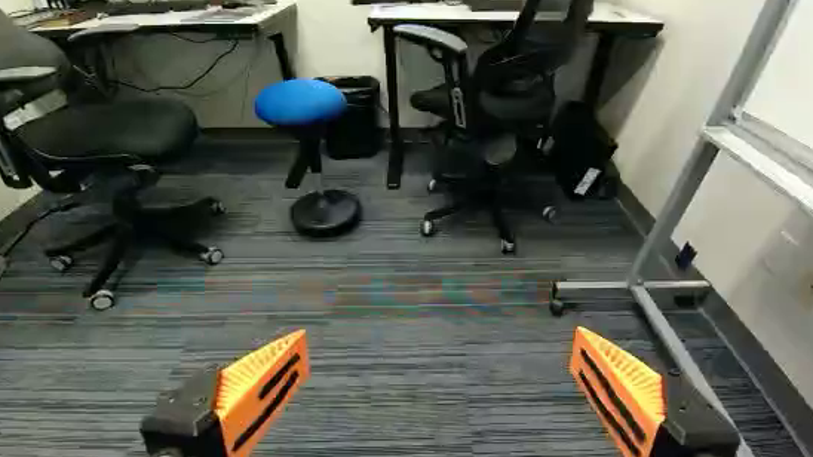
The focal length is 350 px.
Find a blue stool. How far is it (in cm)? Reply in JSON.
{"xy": [297, 106], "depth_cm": 120.5}
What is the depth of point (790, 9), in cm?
67.6
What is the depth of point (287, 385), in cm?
17.0
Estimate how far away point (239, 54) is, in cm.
202.7
